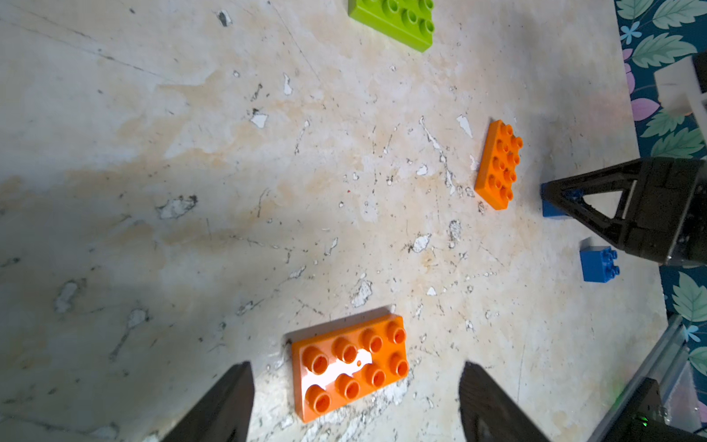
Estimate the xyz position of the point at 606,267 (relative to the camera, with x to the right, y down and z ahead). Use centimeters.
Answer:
(27.1, 4.6, 31.4)

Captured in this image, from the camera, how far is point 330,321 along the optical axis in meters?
0.158

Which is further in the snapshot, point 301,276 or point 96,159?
point 301,276

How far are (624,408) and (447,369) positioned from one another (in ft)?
1.047

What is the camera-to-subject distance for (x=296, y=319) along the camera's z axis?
0.487ft

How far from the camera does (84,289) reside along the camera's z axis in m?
0.108

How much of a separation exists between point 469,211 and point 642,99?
55.6 centimetres

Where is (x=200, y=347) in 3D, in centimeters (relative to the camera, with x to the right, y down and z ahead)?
(-6.3, 4.8, 12.6)

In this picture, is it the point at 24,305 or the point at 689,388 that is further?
the point at 689,388

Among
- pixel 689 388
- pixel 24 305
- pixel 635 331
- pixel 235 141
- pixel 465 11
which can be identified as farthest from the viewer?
pixel 689 388

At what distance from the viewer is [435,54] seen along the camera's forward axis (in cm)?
22.0

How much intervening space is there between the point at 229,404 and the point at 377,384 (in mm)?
96

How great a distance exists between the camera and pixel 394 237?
18.5 centimetres

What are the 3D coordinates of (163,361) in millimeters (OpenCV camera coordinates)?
(-74, 51, 119)

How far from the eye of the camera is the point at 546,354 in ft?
0.884

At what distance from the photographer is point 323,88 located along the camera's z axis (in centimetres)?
16.5

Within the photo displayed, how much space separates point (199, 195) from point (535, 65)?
34.6 cm

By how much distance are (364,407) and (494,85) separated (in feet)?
0.853

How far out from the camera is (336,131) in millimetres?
168

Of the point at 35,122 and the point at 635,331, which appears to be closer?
the point at 35,122

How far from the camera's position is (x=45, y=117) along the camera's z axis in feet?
0.345

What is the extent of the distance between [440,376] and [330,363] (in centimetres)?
9.0

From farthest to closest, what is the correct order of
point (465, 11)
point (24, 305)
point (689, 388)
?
point (689, 388)
point (465, 11)
point (24, 305)
